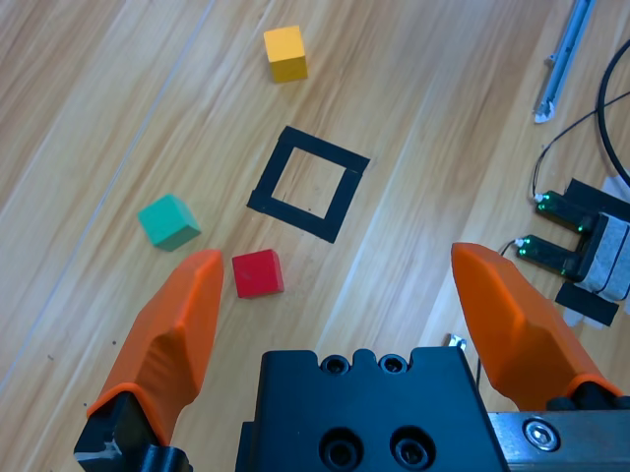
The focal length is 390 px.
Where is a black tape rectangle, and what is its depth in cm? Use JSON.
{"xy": [307, 181], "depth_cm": 42.3}
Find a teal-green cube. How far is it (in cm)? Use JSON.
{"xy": [169, 219], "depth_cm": 38.1}
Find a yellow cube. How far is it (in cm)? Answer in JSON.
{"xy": [285, 53], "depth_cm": 40.6}
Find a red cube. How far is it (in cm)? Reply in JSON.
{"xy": [257, 271], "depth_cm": 36.8}
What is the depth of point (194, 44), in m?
0.461
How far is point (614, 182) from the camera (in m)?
0.403
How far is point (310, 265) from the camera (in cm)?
40.6
